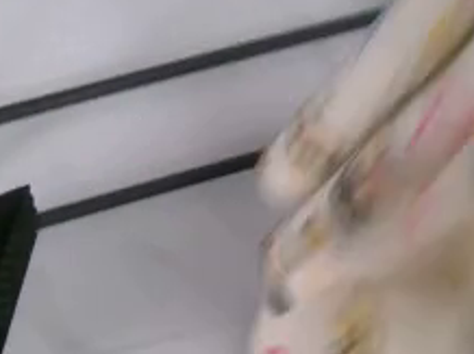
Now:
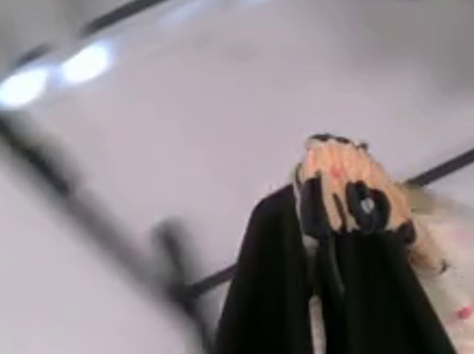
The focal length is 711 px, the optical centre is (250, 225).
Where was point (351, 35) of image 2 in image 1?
out of view
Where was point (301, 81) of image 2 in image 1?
out of view
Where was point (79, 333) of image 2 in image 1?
out of view
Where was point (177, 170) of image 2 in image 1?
out of view
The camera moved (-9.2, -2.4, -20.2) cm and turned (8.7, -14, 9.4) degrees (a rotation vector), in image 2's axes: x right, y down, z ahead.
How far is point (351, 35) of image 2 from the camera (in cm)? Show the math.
Same point in image 1: out of view, so can't triangulate
Depth by eye ≈ 125.4 cm
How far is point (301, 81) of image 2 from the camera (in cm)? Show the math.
Same point in image 1: out of view, so can't triangulate
Depth by eye ≈ 124.1 cm
